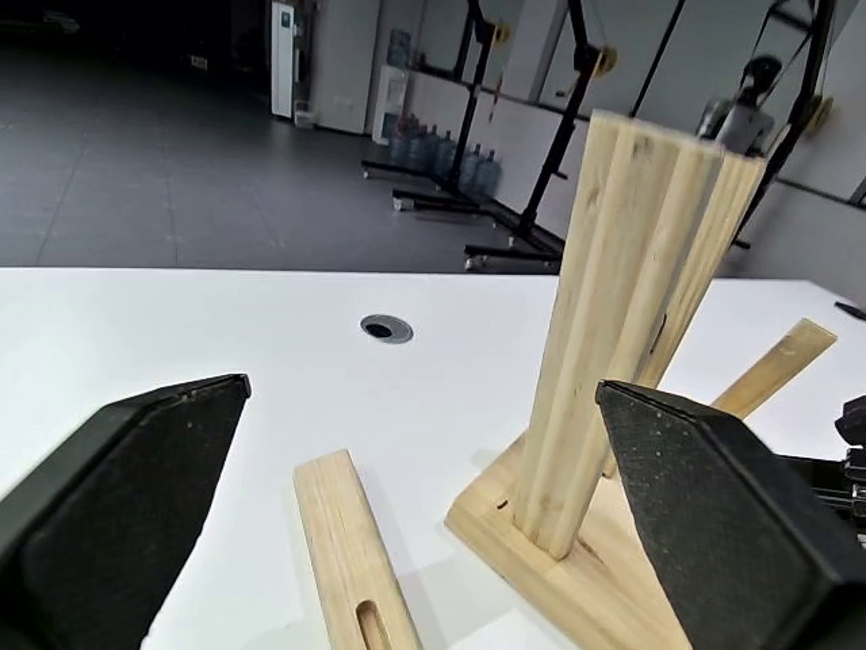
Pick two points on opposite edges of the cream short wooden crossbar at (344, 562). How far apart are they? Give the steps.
Actual span: about 3.7 cm
Edges: (314, 573), (384, 548)
Apparent span = sqrt((384 - 314)^2 + (573 - 548)^2) = 74 px
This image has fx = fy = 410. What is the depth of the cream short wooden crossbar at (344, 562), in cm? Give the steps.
Distance from the camera = focal length * actual span / apparent span = 410 * 3.7 / 74 = 20.5 cm
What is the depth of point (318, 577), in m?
0.207
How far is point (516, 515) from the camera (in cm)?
24.2
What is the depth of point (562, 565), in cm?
23.6
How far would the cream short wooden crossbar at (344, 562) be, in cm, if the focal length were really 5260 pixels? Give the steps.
Distance from the camera = focal length * actual span / apparent span = 5260 * 3.7 / 74 = 263.0 cm
